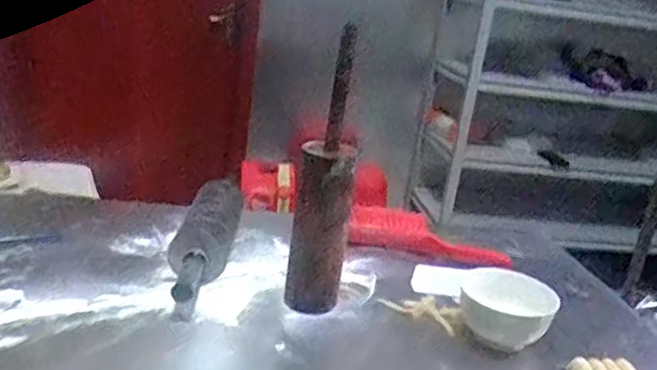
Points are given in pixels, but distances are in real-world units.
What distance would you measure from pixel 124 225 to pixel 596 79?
5.317ft

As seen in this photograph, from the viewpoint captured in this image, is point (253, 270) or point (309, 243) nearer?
point (309, 243)

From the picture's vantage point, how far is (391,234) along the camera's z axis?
3.954ft

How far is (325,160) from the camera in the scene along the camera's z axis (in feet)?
2.85

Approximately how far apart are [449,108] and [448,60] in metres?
0.21

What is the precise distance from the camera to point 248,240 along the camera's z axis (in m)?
1.13

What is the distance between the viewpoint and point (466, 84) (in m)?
2.69

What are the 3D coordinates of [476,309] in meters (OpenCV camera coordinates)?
(0.207, 0.173, 0.887)

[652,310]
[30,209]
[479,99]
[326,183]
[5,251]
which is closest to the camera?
[326,183]

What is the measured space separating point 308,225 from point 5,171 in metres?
1.27

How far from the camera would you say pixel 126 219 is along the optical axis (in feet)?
3.85

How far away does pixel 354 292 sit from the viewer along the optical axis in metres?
1.02

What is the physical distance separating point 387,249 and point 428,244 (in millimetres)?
78

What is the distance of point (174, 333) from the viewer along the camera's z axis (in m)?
0.84

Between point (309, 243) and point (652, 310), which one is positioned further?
point (652, 310)

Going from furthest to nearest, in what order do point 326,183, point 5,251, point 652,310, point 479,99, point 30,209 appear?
1. point 479,99
2. point 652,310
3. point 30,209
4. point 5,251
5. point 326,183

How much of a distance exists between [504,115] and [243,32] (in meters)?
1.19

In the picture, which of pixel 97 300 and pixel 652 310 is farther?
pixel 652 310

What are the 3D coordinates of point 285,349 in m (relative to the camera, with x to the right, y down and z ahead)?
(-0.056, 0.211, 0.818)

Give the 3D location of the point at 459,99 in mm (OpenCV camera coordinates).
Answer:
(569, -370, 2759)

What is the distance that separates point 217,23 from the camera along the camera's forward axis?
110.23 inches

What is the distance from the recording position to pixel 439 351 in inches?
34.77

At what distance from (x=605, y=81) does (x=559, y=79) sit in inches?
9.71
